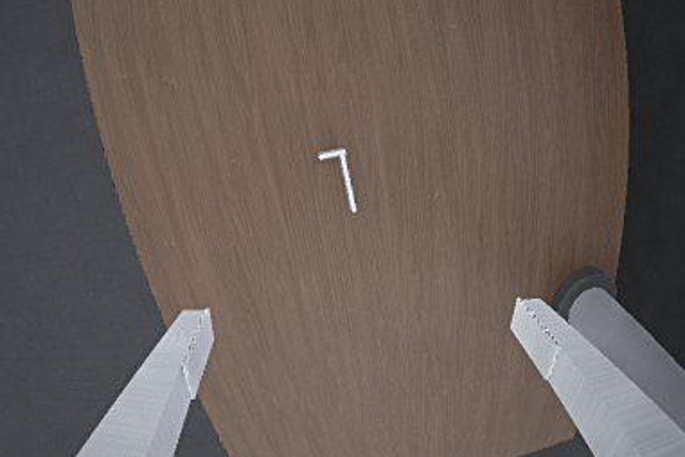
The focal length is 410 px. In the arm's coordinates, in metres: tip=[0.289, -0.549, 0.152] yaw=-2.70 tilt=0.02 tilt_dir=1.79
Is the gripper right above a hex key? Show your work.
Hex key: pixel (344, 171)
Where the gripper would land: (334, 157)
Error right in the picture ≈ 0.009 m
Error up in the picture ≈ -0.011 m
Picture right, in the arm's axes = (cos(yaw), sin(yaw)) = (cos(-2.70), sin(-2.70)) = (-0.904, -0.427)
Picture up, in the arm's axes = (-sin(yaw), cos(yaw)) = (0.427, -0.904)
Move = error right * picture right + error up * picture up = 0.009 * (-0.904, -0.427) + (-0.011) * (0.427, -0.904) = (-0.013, 0.006) m
Target = tip + move = (0.289, -0.549) + (-0.013, 0.006) = (0.276, -0.543) m
Distance to move = sqrt((-0.013)^2 + 0.006^2) = 0.014 m
Lined up (within 0.02 m)? 0.014 < 0.02, so yes
